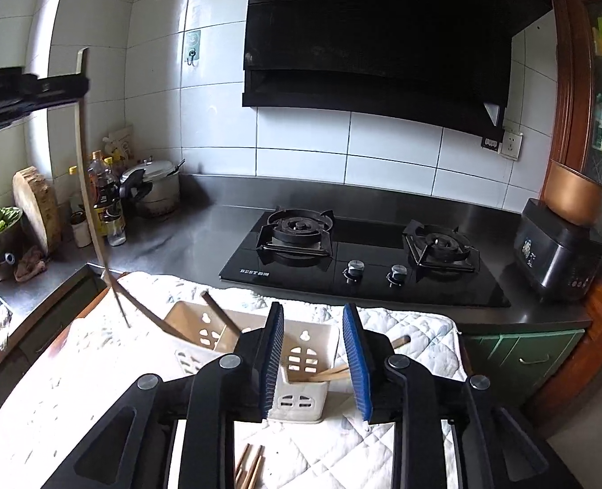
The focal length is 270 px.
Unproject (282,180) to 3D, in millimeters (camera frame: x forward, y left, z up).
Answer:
(962, 67, 229)

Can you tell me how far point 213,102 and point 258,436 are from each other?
3.313 ft

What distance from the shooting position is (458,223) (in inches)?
35.62

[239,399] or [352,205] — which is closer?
[239,399]

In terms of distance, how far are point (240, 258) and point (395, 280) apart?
0.39m

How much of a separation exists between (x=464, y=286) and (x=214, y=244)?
27.48 inches

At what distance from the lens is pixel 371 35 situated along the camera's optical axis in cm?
61.8

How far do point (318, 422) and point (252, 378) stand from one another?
0.992 ft

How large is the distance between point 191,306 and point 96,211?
2.217 feet

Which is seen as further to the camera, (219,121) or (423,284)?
(219,121)

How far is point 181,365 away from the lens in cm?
28.7

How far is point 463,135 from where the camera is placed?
2.572 ft

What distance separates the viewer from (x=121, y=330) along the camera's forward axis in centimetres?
41.4

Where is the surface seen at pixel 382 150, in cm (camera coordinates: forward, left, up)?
(87.1, -27.7, 32.3)

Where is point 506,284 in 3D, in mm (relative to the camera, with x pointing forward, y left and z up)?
(621, -589, -117)

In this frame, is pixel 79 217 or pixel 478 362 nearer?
pixel 478 362

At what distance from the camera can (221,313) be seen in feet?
0.69

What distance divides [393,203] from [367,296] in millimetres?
462

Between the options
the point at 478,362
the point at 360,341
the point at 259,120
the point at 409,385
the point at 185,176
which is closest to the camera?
the point at 409,385

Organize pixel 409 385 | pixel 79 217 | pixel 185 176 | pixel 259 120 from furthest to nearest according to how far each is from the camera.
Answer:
pixel 185 176 → pixel 259 120 → pixel 79 217 → pixel 409 385

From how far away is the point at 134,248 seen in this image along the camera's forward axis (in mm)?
721

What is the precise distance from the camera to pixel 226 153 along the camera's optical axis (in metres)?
0.97

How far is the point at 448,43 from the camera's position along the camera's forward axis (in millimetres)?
576
